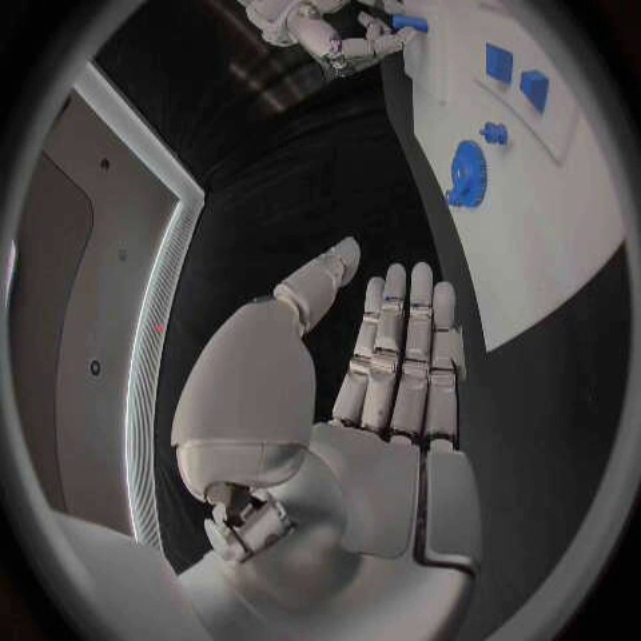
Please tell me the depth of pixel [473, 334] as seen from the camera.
20.4 centimetres

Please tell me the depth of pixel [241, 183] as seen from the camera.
91.9 centimetres

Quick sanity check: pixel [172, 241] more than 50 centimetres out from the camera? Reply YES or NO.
YES

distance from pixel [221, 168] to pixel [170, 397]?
128.7 centimetres

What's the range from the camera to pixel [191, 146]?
76.7 centimetres

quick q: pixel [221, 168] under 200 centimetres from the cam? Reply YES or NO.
YES

